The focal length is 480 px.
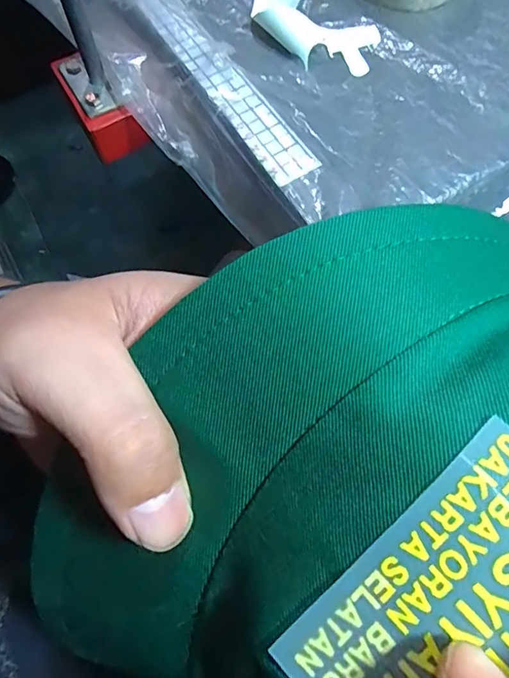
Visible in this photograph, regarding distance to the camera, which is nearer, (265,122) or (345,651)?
(345,651)

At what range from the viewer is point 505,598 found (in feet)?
0.316

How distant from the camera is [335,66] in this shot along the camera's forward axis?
12.31 inches

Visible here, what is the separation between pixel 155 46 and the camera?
32.2cm

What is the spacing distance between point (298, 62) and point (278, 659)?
32.8 centimetres

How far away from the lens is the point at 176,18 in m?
0.318

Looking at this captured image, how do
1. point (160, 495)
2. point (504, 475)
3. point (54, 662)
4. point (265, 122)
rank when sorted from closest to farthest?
point (504, 475), point (160, 495), point (54, 662), point (265, 122)

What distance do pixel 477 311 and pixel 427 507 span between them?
0.155ft

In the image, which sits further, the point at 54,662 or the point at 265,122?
the point at 265,122

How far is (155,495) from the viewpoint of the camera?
12.0cm

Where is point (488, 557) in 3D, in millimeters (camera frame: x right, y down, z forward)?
(45, 42, 98)

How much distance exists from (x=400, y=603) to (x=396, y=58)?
1.091ft

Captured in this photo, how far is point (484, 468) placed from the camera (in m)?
0.099

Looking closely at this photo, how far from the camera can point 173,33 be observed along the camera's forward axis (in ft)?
1.044

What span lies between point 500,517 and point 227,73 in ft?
0.991

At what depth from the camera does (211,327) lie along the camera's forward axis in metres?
0.123

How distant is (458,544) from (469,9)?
388 mm

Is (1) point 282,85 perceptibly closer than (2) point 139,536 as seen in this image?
No

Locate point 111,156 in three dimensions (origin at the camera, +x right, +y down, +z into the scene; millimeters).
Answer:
(-107, -138, 352)

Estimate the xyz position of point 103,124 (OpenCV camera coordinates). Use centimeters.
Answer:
(-10.8, -15.4, 33.2)

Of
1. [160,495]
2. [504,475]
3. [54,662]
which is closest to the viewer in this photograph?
[504,475]

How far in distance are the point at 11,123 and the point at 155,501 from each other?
1501mm

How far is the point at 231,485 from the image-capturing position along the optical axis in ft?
0.412
